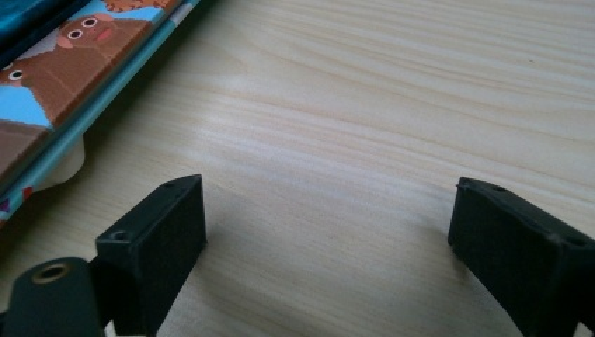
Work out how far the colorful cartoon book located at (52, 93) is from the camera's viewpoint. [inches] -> 3.5in
